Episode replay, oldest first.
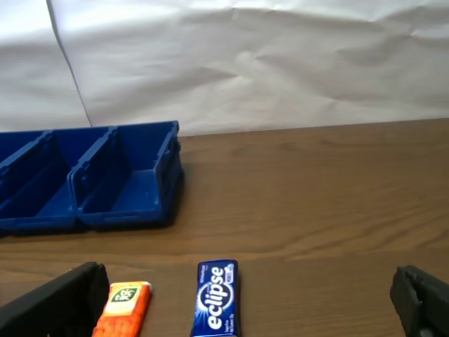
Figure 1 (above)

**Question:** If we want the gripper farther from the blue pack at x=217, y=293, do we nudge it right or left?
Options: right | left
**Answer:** right

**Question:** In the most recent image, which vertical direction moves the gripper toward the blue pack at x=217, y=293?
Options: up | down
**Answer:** down

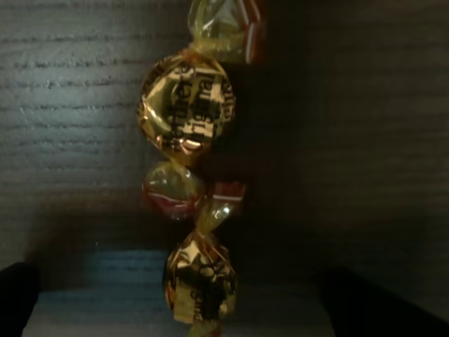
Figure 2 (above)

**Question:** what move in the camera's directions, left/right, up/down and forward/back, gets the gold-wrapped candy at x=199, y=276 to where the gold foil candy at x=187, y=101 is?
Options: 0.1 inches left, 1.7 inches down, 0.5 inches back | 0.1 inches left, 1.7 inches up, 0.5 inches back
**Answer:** 0.1 inches left, 1.7 inches up, 0.5 inches back

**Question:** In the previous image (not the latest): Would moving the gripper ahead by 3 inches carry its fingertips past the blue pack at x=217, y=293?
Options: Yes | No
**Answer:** No

